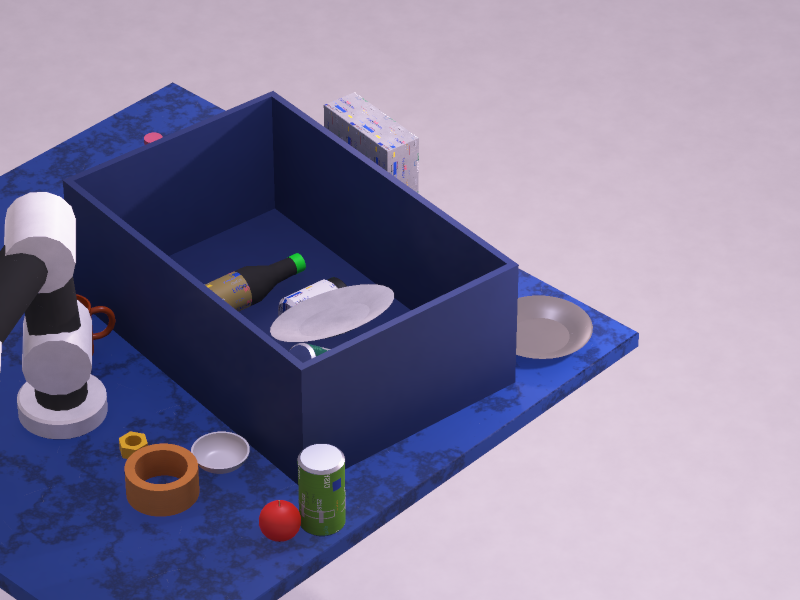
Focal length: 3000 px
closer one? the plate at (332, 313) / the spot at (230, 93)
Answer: the plate at (332, 313)
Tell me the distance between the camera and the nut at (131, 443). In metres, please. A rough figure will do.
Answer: ~4.4 m
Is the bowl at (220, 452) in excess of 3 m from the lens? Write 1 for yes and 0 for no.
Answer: 1
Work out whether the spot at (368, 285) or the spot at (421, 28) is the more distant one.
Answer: the spot at (421, 28)
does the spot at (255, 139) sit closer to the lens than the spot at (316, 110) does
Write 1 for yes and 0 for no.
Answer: 1
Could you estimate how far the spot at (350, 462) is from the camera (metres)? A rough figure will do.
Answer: ~4.4 m
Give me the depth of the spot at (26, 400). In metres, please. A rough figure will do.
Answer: ~4.4 m
